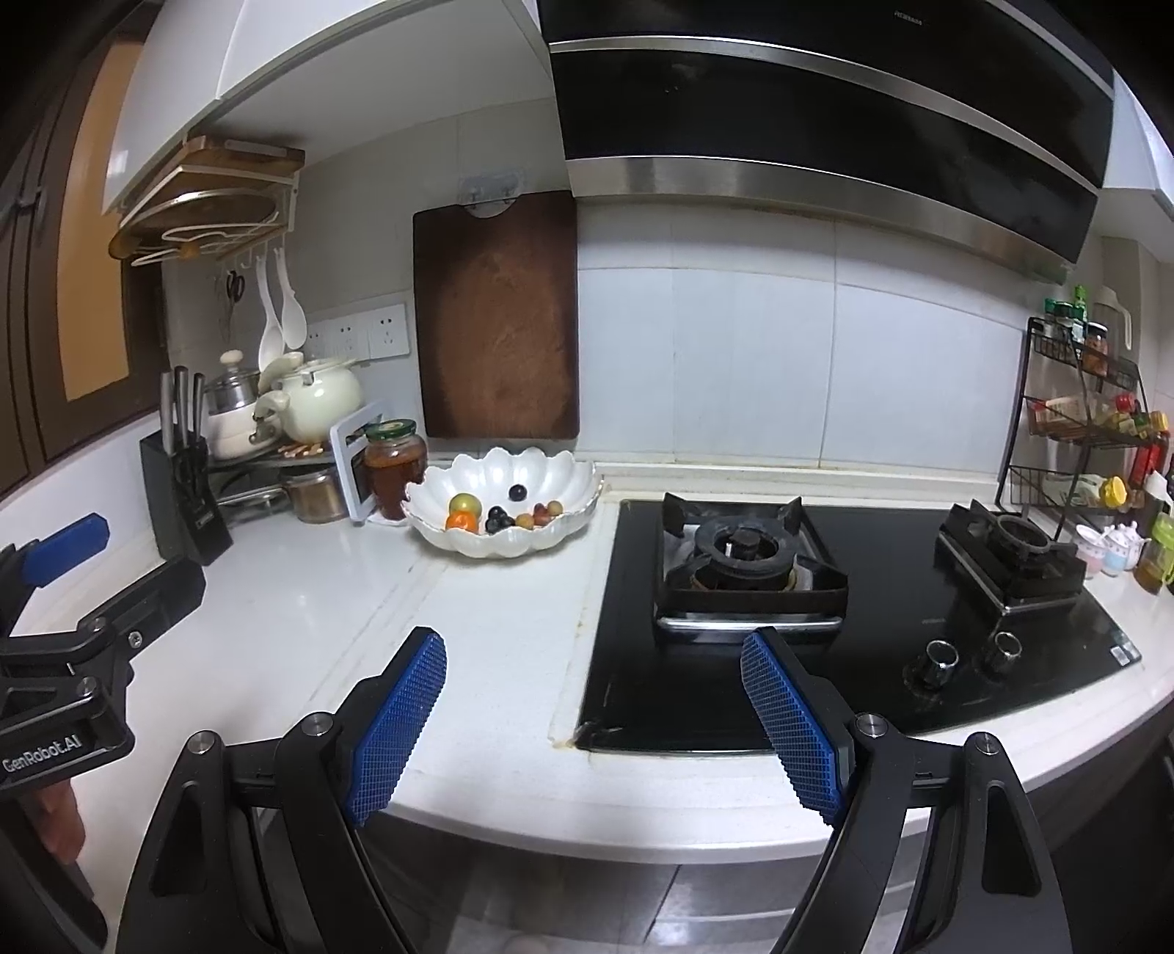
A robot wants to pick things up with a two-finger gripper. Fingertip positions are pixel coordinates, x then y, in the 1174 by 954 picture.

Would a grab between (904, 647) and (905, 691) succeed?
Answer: No

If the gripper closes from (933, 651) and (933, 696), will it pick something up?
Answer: Yes

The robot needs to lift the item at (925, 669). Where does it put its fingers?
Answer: [[908, 658], [955, 686]]

